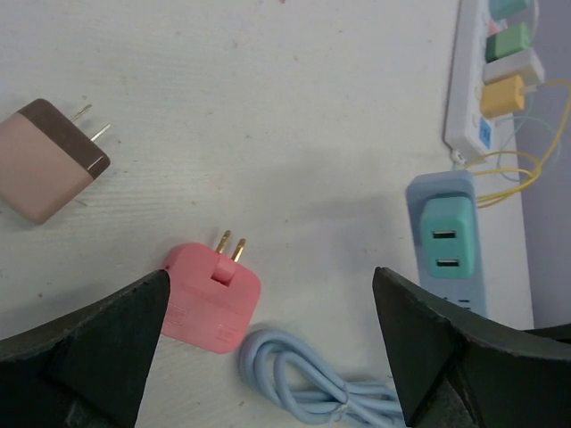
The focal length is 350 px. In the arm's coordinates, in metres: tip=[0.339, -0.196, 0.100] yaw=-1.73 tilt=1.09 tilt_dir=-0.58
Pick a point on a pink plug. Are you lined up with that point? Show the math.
Pink plug: at (211, 299)
Spot straight below the gripper: (198, 267)
Gap right in the picture: about 0.009 m
Gap up in the picture: about -0.019 m
Picture right, in the arm's axes = (cos(yaw), sin(yaw)) = (cos(-1.73), sin(-1.73)) = (-0.159, -0.987)
Picture up, in the arm's axes = (-sin(yaw), cos(yaw)) = (0.987, -0.159)
Move = gap right * picture right + gap up * picture up = 0.009 * (-0.159, -0.987) + (-0.019) * (0.987, -0.159) = (-0.020, -0.006) m
New position = tip + move = (0.339, -0.196) + (-0.020, -0.006) = (0.319, -0.202) m
Length of the move = sqrt((-0.020)^2 + (-0.006)^2) = 0.021 m
Lined up (within 0.02 m)? 0.021 >= 0.02, so no
